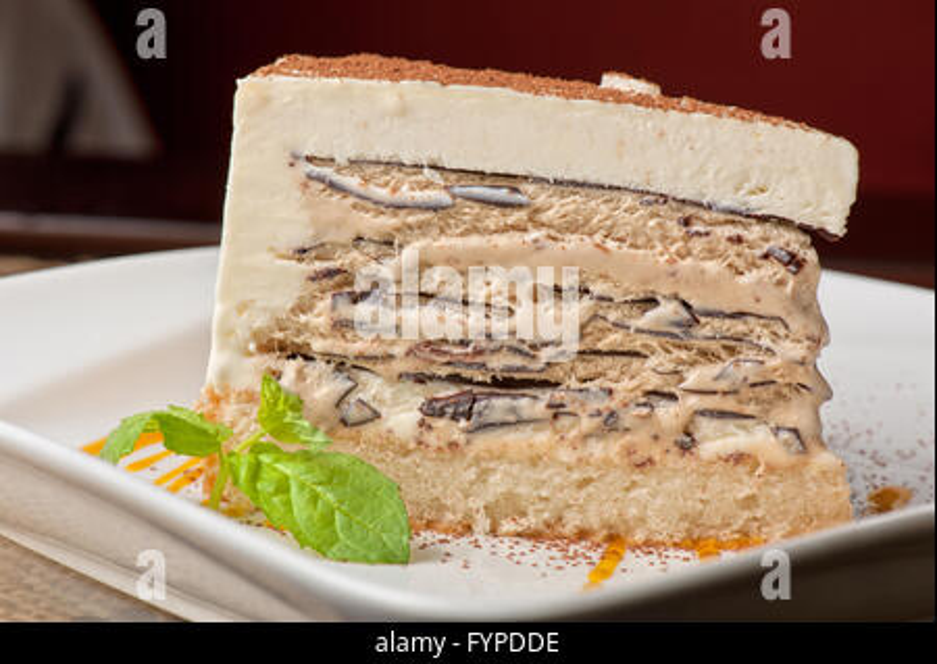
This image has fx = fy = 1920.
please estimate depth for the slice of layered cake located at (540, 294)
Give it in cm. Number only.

31.2

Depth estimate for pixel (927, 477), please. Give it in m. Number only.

0.346

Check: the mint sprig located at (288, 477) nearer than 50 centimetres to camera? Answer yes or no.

yes

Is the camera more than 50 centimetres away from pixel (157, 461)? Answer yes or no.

no

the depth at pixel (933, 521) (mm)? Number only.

254

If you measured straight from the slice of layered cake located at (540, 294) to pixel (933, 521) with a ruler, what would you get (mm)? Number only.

82

